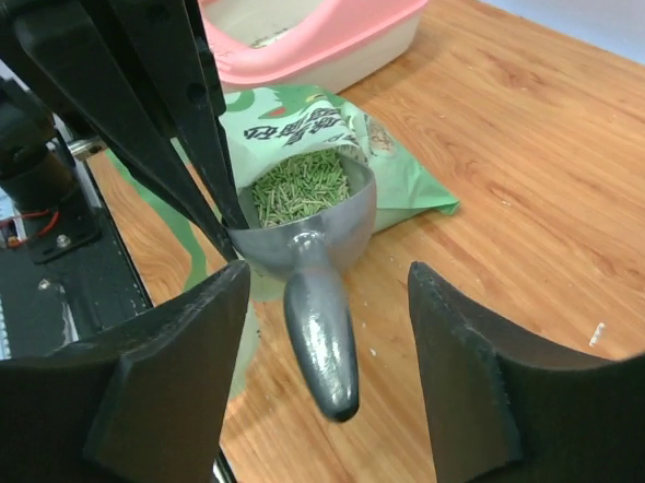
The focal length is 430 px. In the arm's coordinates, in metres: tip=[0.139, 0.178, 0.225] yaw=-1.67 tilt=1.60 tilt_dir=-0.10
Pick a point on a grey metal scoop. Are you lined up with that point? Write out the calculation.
Grey metal scoop: pixel (307, 252)
Where the gripper would land, going straight down: (357, 442)
Gap right in the picture ~ -0.012 m
Gap up in the picture ~ 0.027 m
Picture right, in the arm's axes = (cos(yaw), sin(yaw)) = (cos(-1.67), sin(-1.67)) = (-0.099, -0.995)
Picture up, in the arm's axes = (-sin(yaw), cos(yaw)) = (0.995, -0.099)
Move = gap right * picture right + gap up * picture up = -0.012 * (-0.099, -0.995) + 0.027 * (0.995, -0.099) = (0.028, 0.009) m
New position = tip + move = (0.139, 0.178) + (0.028, 0.009) = (0.167, 0.187) m
Length of the move = sqrt(0.028**2 + 0.009**2) = 0.029 m
Lined up (within 0.02 m)? 0.029 >= 0.02, so no
